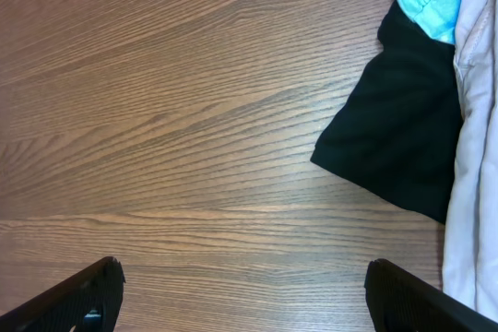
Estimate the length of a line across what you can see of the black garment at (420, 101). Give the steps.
Real size: about 13.6 cm
Edge pixels: (375, 193), (449, 45)
Size in the image = sqrt((449 - 375)^2 + (193 - 45)^2) = 165 px
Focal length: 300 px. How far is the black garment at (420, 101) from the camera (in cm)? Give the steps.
Depth = focal length * real size / size in the image = 300 * 13.6 / 165 = 24.7 cm
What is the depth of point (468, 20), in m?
0.220
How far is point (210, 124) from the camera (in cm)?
34.1
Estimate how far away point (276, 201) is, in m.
0.324
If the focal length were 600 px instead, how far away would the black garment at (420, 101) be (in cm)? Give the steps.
Depth = focal length * real size / size in the image = 600 * 13.6 / 165 = 49.5 cm
